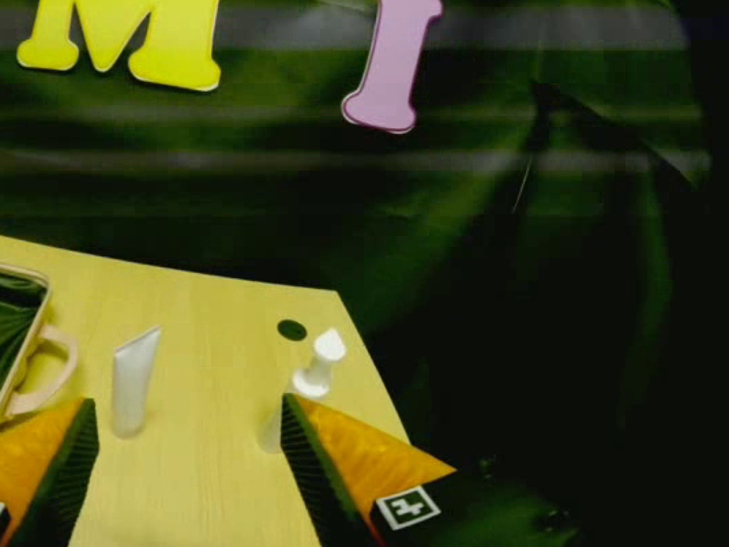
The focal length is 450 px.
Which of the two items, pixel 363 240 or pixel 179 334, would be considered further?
pixel 363 240

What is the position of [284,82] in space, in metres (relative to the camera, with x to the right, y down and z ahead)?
(-0.110, -0.353, 0.671)

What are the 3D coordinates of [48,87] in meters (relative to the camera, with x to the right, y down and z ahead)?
(-0.496, -0.360, 0.547)

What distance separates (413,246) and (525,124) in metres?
0.40

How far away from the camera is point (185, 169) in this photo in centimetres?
70.0

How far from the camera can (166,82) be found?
60.8cm

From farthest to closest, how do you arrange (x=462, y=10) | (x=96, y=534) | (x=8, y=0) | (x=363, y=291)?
(x=363, y=291)
(x=462, y=10)
(x=8, y=0)
(x=96, y=534)

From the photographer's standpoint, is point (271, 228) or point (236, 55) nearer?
point (236, 55)

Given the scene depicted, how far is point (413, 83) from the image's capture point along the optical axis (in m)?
0.76

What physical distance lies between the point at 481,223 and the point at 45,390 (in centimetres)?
90.4

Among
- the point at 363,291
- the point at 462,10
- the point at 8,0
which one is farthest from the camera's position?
the point at 363,291

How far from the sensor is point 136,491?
0.37 meters

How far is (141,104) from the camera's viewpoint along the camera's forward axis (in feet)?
2.01

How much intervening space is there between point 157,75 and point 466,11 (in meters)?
0.60

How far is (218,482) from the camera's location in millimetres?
433

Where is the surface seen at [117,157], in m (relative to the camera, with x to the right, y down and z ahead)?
(-0.404, -0.227, 0.649)

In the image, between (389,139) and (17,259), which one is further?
(389,139)

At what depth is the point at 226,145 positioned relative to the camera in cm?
69.9

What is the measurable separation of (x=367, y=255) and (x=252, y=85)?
442mm

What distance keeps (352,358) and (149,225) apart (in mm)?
453

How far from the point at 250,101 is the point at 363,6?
0.28m

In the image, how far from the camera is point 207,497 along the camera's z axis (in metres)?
0.41

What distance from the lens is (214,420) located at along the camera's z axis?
51.3 cm
